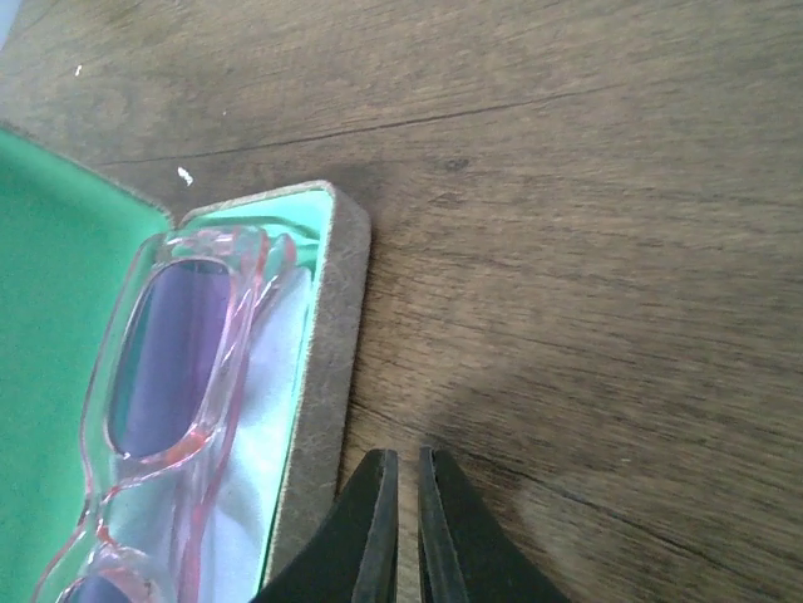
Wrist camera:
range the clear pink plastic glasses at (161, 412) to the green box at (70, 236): 50 millimeters
